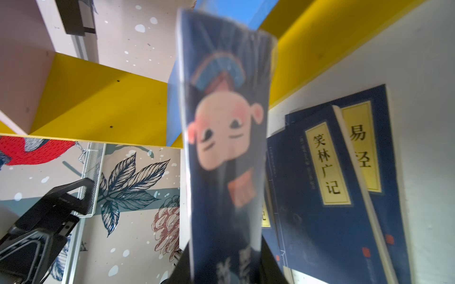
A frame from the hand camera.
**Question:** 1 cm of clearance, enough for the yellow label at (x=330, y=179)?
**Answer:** no

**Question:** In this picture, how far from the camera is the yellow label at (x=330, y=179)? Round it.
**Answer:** Along the camera's viewing axis, the yellow label at (x=330, y=179) is 19 cm out.

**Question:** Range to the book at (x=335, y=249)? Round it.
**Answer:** In this image, the depth of the book at (x=335, y=249) is roughly 18 cm.

